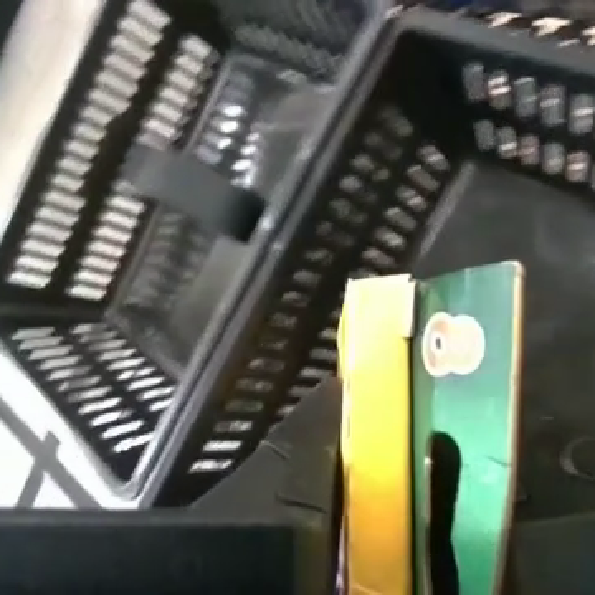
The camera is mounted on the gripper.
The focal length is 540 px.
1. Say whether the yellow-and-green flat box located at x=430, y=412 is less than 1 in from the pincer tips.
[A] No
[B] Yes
[A]
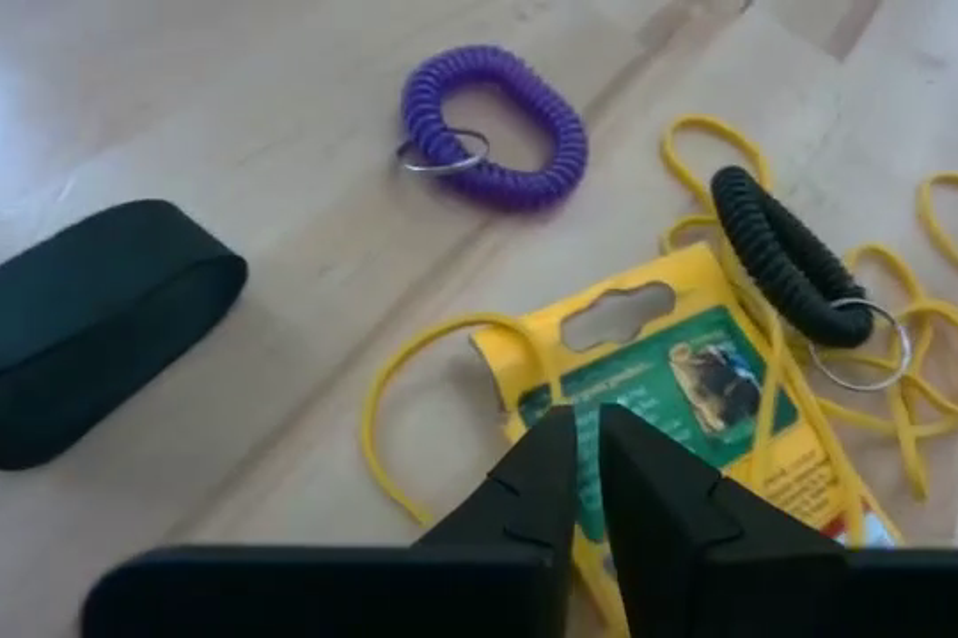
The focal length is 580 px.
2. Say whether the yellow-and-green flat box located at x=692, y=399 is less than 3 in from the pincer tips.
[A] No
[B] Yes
[B]
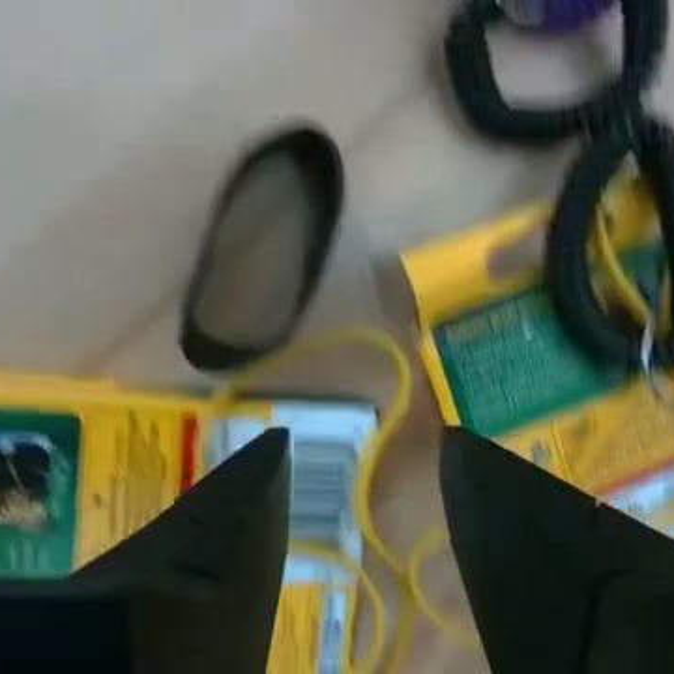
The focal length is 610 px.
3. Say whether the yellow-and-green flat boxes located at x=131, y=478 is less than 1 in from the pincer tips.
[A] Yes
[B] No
[B]
